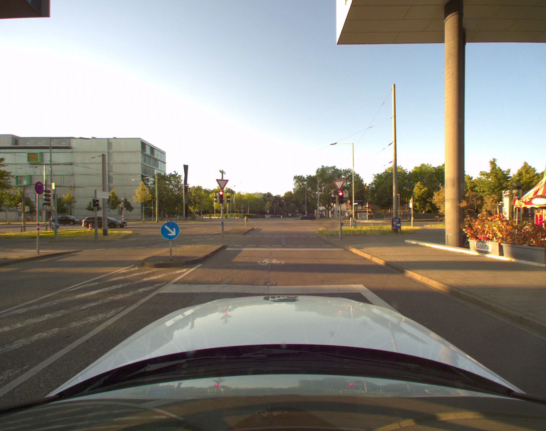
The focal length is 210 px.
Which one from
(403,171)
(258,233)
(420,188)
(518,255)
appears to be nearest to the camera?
(518,255)

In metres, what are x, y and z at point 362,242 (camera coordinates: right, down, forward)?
(5.10, 1.49, 11.95)

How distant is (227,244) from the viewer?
11.7m

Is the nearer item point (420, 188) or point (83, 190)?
point (420, 188)

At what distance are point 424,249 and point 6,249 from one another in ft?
67.2

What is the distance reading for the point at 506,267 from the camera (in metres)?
5.41

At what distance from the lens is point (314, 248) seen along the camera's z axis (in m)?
10.3

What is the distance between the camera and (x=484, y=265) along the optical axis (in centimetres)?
563

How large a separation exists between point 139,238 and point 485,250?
780 inches

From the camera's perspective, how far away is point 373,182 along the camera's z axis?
6801 cm

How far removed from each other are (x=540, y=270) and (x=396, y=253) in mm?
3339

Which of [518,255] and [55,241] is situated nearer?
[518,255]

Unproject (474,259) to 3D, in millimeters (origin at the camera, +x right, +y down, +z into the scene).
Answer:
(6187, 1340, 6376)

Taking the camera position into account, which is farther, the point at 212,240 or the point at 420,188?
the point at 420,188

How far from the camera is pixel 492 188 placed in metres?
21.4

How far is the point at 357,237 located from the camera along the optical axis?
48.2ft

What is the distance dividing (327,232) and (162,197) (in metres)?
57.1

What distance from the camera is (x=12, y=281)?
567 cm

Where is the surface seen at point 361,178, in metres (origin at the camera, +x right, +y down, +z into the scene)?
(25.00, -10.20, 59.04)

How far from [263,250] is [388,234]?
36.0 ft

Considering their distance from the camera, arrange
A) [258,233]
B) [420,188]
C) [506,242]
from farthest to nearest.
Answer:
[420,188] → [258,233] → [506,242]

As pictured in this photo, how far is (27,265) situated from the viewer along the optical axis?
784cm

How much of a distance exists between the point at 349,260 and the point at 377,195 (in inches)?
2745
